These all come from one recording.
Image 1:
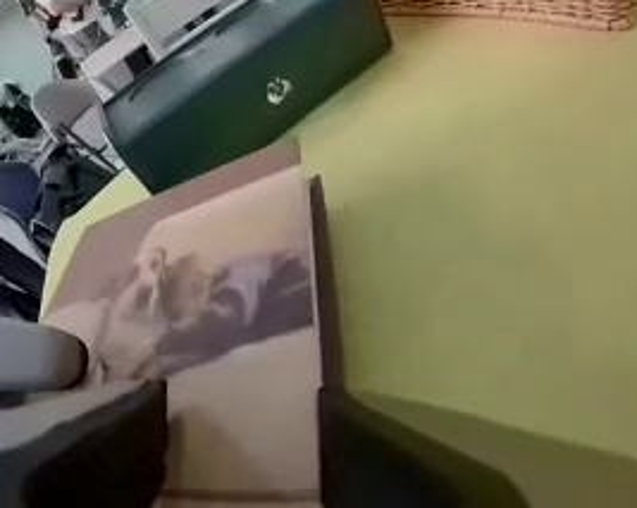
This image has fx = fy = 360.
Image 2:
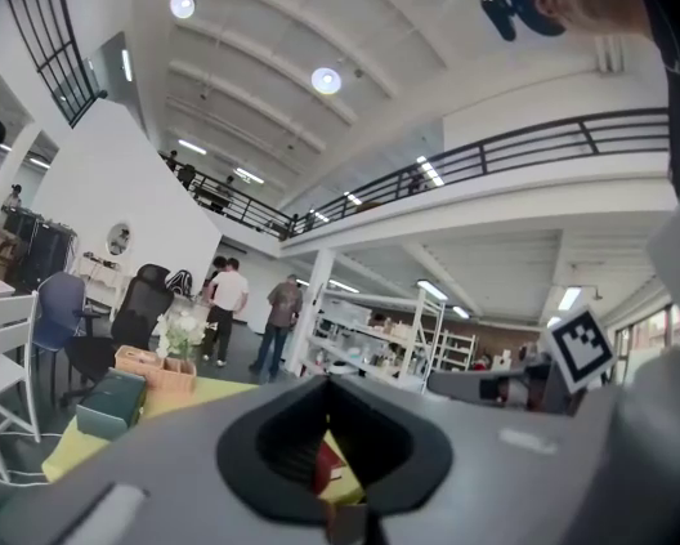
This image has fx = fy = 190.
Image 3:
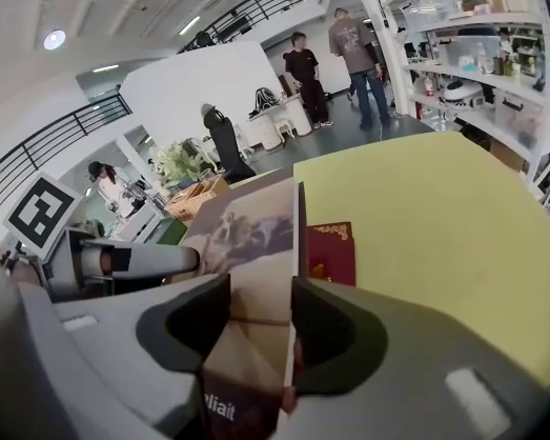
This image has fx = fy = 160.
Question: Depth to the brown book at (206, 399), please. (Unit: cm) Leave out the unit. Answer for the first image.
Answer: 10.7

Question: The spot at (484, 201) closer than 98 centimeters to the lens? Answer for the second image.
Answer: no

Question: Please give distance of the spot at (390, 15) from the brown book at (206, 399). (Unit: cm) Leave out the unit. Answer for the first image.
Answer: 39.4

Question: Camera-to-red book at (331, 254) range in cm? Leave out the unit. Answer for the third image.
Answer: 25.5

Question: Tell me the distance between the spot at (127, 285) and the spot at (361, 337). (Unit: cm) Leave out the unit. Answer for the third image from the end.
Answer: 10.5

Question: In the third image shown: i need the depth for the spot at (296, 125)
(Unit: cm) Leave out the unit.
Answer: 275.2

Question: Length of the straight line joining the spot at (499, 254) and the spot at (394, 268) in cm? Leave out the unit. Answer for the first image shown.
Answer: 4.9

